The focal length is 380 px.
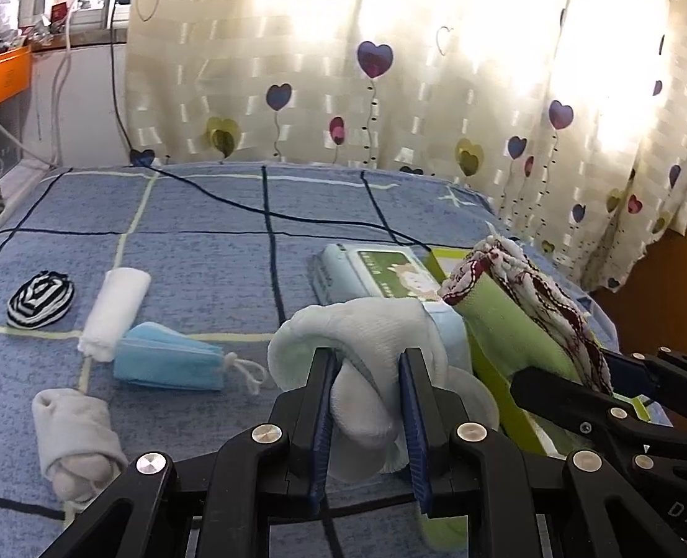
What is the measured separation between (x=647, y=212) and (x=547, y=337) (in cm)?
95.2

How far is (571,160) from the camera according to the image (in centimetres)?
71.8

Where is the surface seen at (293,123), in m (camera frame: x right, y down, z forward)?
(-0.082, -0.250, 0.578)

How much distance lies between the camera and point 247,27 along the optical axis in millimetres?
450

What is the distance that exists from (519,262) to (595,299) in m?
1.13

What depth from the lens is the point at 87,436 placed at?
0.573ft

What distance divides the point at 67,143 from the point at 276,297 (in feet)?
1.77

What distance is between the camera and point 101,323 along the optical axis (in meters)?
0.26

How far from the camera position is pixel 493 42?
54.7 cm

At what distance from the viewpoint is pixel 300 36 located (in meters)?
0.48

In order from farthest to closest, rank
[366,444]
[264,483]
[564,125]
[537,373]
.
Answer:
[564,125], [537,373], [366,444], [264,483]

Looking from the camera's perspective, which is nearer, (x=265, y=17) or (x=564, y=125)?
(x=265, y=17)

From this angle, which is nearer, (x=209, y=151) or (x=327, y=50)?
(x=327, y=50)

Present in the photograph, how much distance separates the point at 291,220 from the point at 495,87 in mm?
452

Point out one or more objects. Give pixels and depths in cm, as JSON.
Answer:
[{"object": "pale sock", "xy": [367, 344], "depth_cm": 11.4}]

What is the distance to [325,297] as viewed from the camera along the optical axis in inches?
13.79

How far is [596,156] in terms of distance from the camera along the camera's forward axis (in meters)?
0.70

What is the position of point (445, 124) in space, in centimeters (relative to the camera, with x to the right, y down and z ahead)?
(18.6, -28.4, 64.4)
